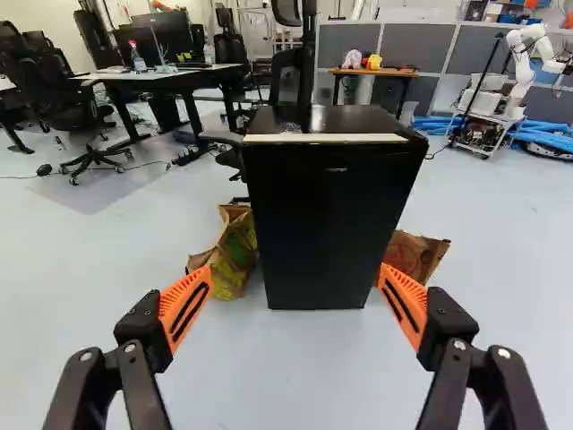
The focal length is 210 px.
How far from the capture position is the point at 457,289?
1.09 meters

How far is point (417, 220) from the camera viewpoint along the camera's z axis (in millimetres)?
1503

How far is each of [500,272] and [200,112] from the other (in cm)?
442.2

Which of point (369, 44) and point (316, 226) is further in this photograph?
point (369, 44)

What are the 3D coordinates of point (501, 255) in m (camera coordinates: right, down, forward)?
(1.242, 0.183, 1.259)

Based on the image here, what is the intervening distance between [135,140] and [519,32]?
418.2 cm

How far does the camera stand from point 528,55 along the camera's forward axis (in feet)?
5.90

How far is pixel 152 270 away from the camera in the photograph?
1.18 meters

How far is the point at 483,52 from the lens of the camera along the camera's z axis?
2374mm

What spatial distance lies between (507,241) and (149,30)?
3.01 metres

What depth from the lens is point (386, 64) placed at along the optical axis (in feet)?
8.89

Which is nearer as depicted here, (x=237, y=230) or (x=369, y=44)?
(x=237, y=230)

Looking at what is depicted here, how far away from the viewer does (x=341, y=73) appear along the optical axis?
8.935 ft

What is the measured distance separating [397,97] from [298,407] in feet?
11.23

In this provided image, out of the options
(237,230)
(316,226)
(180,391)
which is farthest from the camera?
(237,230)

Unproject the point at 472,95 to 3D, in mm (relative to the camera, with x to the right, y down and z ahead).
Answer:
(1805, -1331, 2125)

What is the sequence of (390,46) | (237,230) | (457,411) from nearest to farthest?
1. (457,411)
2. (237,230)
3. (390,46)

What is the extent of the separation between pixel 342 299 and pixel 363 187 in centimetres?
57.7

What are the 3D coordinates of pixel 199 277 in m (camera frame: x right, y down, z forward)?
(-0.073, 0.040, 0.162)

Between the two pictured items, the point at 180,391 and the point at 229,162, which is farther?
the point at 229,162

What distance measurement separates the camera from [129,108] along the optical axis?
3.98 m

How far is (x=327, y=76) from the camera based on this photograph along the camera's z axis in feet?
10.31

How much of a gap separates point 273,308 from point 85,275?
3.526ft
